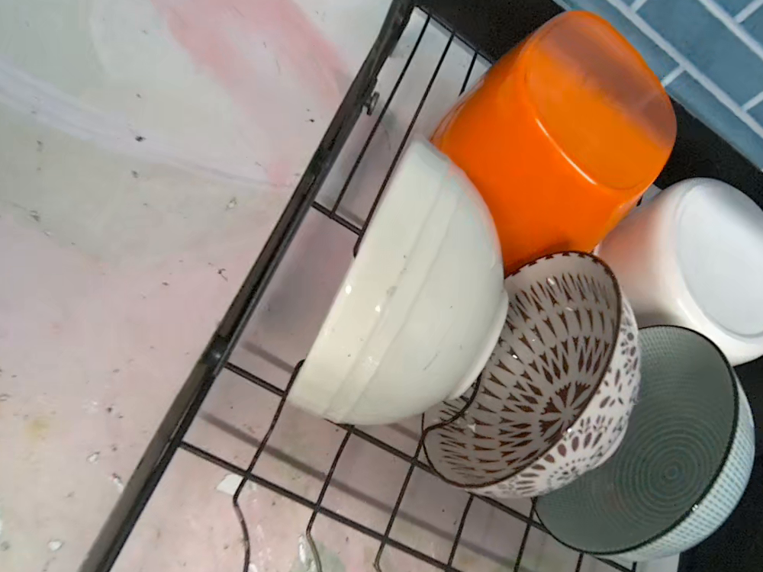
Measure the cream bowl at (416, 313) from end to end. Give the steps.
Physical span: about 9.2 cm
Edges: (365, 423), (475, 191)
Apparent span = sqrt((475 - 365)^2 + (423 - 191)^2) = 257 px
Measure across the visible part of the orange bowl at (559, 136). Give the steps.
Physical span: about 9.0 cm
Edges: (495, 64), (618, 221)
Apparent span = sqrt((618 - 495)^2 + (221 - 64)^2) = 199 px
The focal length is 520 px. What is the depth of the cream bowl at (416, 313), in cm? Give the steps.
Depth = focal length * physical span / apparent span = 520 * 9.2 / 257 = 18.6 cm
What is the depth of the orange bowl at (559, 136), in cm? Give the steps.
Depth = focal length * physical span / apparent span = 520 * 9.0 / 199 = 23.5 cm
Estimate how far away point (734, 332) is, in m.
0.274
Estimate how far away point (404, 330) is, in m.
0.177
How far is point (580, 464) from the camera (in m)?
0.202
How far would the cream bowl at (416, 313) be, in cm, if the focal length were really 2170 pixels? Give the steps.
Depth = focal length * physical span / apparent span = 2170 * 9.2 / 257 = 77.7 cm
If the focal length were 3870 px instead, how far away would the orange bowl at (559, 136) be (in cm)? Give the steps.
Depth = focal length * physical span / apparent span = 3870 * 9.0 / 199 = 175.0 cm
